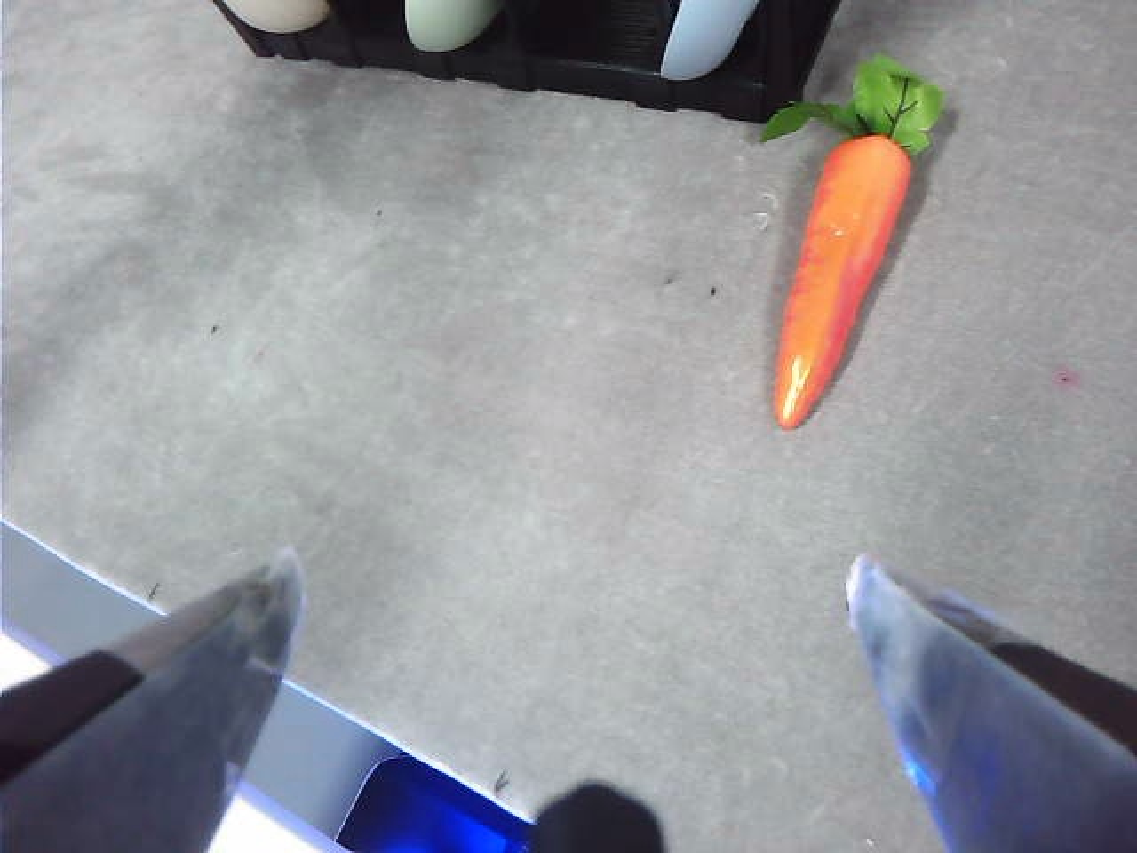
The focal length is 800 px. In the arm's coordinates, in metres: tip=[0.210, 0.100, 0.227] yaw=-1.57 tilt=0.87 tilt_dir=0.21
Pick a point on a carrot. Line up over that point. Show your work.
Carrot: pixel (835, 267)
Spot straight below the gripper: (707, 732)
Error right in the image ≈ 0.073 m
Error up in the image ≈ 0.187 m
Image right, in the arm's axes = (cos(yaw), sin(yaw)) = (cos(-1.57), sin(-1.57)) = (0.001, -1.000)
Image up, in the arm's axes = (-sin(yaw), cos(yaw)) = (1.000, 0.001)
Move = error right × image right + error up × image up = 0.073 × (0.001, -1.000) + 0.187 × (1.000, 0.001) = (0.187, -0.073) m
Target = tip + move = (0.210, 0.100) + (0.187, -0.073) = (0.397, 0.027) m
Distance to move = √(0.187² + (-0.073)²) = 0.201 m
Lined up before the move (within 0.02 m)? 0.201 ≥ 0.02, so no
